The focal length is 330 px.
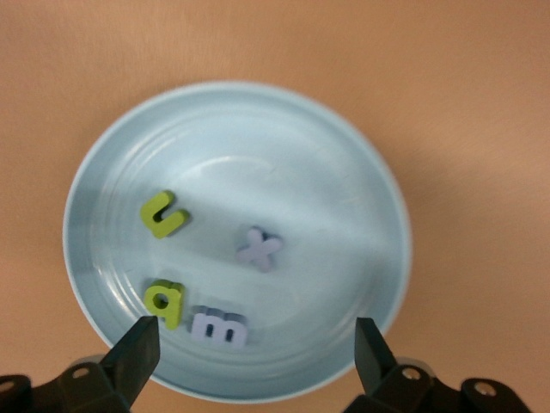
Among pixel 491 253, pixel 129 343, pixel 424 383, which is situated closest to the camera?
pixel 424 383

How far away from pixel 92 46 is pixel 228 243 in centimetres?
13.8

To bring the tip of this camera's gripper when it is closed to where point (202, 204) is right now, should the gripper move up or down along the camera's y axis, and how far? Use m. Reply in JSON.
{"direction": "up", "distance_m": 0.066}

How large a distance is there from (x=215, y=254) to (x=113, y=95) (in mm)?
113

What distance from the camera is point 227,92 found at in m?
0.170

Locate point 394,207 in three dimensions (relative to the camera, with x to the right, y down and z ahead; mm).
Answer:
(64, -1, 182)

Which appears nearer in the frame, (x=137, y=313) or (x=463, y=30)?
(x=463, y=30)

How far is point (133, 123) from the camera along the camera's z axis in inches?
6.88

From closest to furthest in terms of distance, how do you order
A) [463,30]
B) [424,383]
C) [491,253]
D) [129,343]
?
1. [424,383]
2. [129,343]
3. [463,30]
4. [491,253]

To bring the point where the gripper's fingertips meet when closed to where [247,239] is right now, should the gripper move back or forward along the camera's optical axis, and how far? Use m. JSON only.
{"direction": "forward", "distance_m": 0.049}

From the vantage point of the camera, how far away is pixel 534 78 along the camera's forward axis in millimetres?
189

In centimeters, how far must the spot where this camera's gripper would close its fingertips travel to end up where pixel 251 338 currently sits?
7.2

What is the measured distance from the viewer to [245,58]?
7.40 inches

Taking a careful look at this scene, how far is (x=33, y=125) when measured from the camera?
0.199m

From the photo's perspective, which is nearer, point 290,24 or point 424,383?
point 424,383

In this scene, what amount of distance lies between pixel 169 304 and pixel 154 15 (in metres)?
0.173

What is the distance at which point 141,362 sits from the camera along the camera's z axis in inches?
5.20

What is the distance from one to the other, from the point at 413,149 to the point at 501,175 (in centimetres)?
5.8

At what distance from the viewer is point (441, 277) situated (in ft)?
0.734

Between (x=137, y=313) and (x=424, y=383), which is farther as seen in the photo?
(x=137, y=313)

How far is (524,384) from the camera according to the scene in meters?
0.248

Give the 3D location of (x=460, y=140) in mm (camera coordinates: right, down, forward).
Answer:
(110, -42, 199)

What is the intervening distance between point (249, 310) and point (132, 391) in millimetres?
108

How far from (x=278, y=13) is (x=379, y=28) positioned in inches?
2.23

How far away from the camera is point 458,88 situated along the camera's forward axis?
0.626 ft

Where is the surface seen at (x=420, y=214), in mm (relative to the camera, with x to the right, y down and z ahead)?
(91, 3, 212)

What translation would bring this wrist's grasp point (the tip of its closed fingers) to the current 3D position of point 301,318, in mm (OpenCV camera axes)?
(26, 11, 61)
